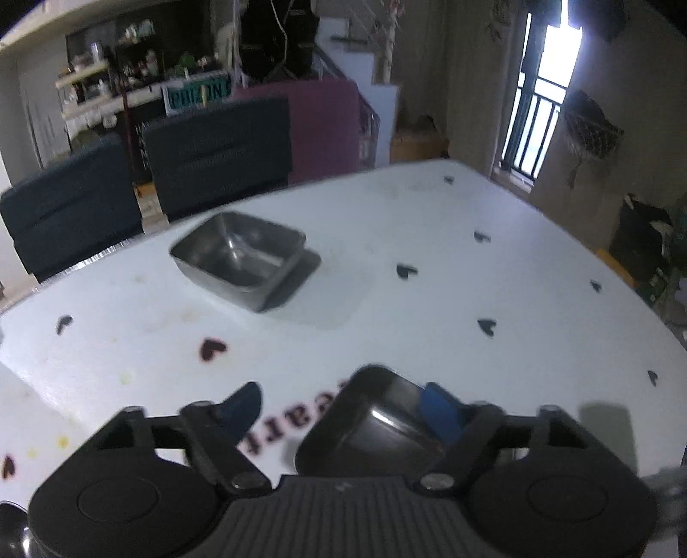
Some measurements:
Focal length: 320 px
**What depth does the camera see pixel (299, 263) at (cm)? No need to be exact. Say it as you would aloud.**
thirty-eight centimetres

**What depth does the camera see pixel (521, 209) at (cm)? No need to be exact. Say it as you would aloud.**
fifty-two centimetres

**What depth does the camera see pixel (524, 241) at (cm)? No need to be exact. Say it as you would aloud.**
forty-four centimetres

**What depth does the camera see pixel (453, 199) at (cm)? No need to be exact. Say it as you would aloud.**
fifty-one centimetres

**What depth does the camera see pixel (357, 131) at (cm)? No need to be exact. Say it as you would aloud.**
one hundred eighty-six centimetres

